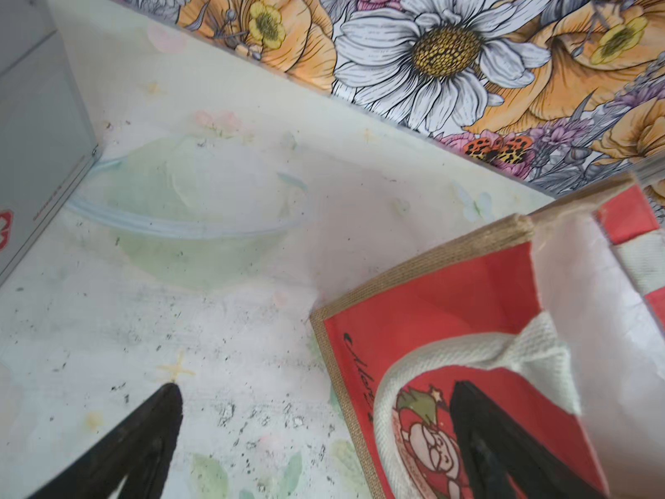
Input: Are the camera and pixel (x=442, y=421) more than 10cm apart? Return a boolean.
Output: True
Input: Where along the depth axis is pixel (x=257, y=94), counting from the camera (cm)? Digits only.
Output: 42.2
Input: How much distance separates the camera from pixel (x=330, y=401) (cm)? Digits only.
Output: 30.2
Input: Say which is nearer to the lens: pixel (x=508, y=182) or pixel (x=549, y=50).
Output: pixel (x=549, y=50)
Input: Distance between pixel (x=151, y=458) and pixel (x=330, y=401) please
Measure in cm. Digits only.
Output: 24.8
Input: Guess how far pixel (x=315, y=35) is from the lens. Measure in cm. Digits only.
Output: 43.9
